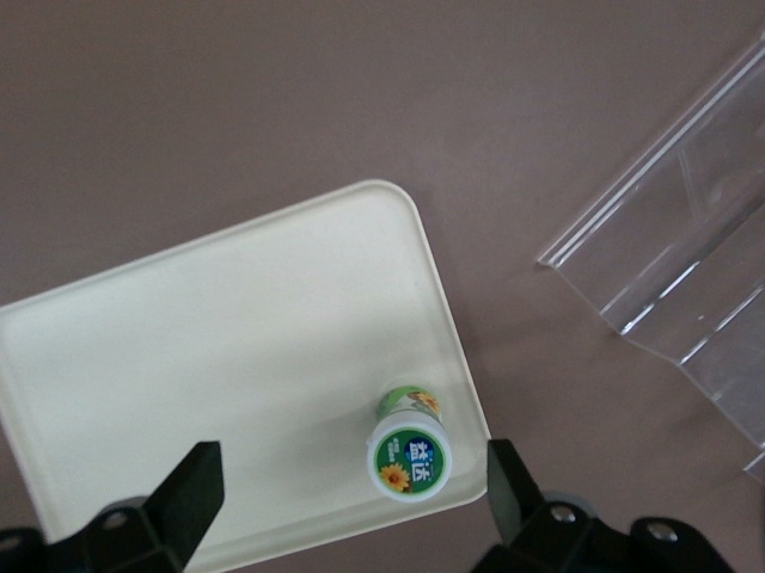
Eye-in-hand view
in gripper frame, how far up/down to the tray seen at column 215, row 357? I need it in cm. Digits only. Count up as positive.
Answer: -3.3
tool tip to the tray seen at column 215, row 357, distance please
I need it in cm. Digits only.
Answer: 25.7
